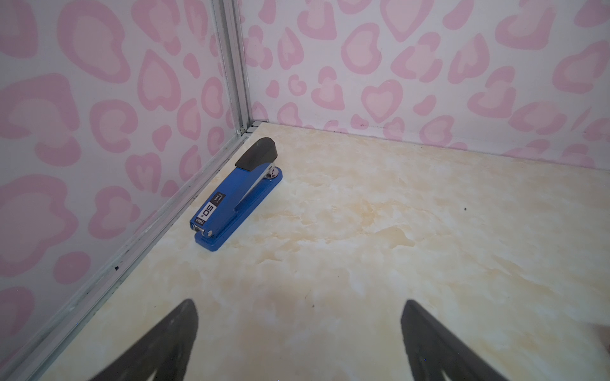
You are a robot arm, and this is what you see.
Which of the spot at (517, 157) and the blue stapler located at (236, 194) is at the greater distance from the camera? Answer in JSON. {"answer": "spot at (517, 157)"}
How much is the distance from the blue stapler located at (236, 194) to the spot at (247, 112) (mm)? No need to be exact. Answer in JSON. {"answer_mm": 303}
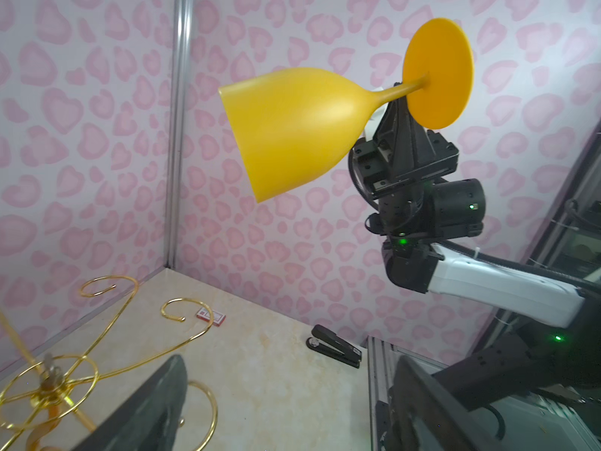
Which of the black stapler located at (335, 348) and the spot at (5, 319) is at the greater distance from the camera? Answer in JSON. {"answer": "black stapler located at (335, 348)"}
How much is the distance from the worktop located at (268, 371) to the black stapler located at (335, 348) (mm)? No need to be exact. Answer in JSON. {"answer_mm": 192}
